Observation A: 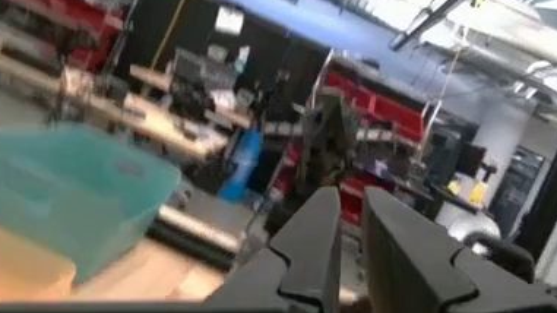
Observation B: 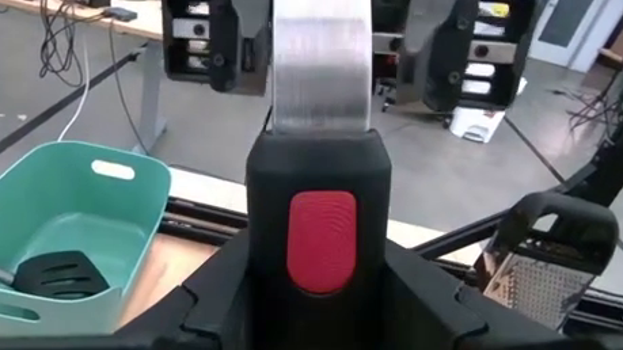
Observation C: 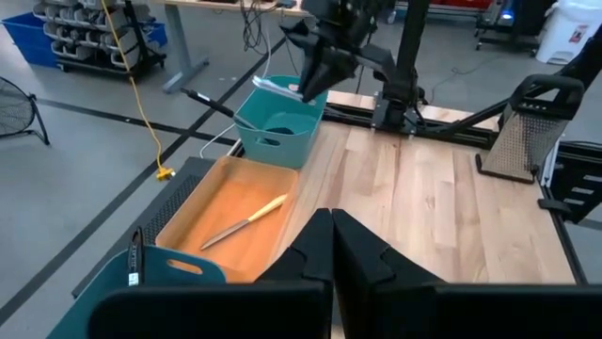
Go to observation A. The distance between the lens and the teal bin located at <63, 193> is fifty-two centimetres.
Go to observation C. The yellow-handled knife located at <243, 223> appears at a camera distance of sixty-two centimetres.
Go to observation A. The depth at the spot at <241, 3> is four hundred ninety centimetres.
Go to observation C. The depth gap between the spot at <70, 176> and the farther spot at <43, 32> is eighty-four centimetres.
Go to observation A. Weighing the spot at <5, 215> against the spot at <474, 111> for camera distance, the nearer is the spot at <5, 215>.
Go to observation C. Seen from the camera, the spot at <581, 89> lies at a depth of fifty-nine centimetres.
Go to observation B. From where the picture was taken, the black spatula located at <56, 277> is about fifty centimetres away.
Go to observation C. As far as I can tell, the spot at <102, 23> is two hundred fifty centimetres from the camera.
